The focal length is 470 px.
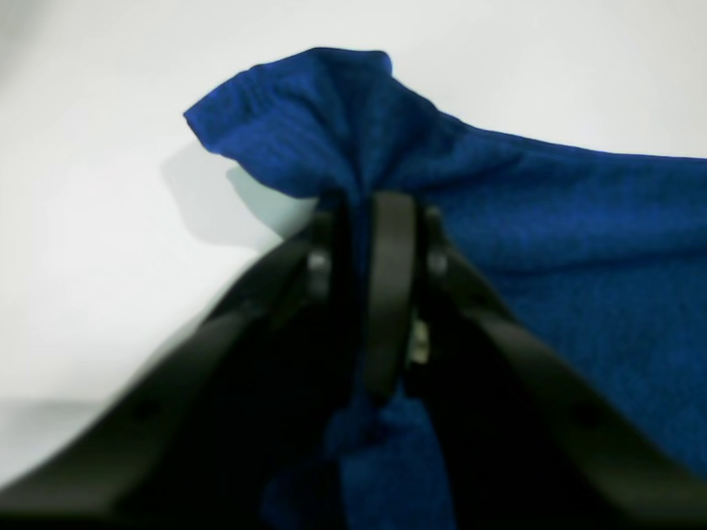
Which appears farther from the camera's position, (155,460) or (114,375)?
(114,375)

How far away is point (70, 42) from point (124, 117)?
31mm

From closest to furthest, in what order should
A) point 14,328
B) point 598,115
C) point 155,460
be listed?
point 155,460 → point 14,328 → point 598,115

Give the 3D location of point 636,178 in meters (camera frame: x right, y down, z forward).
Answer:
(0.101, -0.031, 0.163)

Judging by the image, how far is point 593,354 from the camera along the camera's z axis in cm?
15.2

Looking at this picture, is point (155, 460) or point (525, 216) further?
point (525, 216)

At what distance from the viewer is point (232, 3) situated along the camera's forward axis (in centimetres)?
16.7

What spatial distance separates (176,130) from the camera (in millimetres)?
153

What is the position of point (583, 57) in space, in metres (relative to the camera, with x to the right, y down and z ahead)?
(0.095, -0.085, 0.189)

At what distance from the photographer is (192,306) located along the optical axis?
142 millimetres

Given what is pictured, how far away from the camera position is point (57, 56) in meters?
0.152

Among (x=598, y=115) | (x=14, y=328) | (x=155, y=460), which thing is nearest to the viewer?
(x=155, y=460)

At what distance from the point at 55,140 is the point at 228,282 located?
0.222 ft

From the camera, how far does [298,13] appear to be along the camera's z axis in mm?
170

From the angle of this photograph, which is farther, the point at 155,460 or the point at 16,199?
the point at 16,199

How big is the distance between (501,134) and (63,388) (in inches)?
5.93

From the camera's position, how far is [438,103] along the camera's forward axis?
172mm

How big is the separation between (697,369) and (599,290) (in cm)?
4.5

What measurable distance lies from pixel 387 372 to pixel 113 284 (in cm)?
8.8

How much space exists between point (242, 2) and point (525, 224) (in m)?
0.125

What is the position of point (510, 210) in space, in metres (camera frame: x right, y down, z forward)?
(0.051, -0.018, 0.151)

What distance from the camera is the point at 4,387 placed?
13.0 centimetres

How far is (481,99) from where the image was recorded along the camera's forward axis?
0.175 meters
